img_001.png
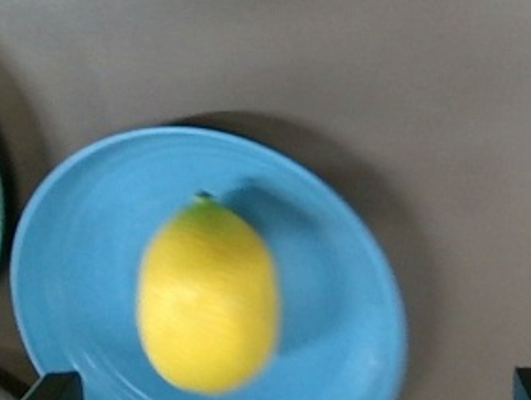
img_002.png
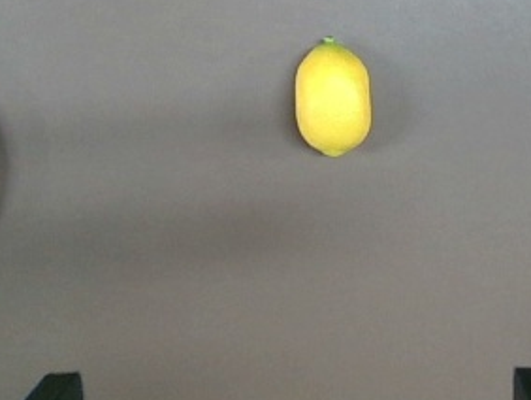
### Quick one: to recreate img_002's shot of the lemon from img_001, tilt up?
No.

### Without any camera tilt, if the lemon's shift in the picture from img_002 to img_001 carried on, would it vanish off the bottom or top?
Bottom.

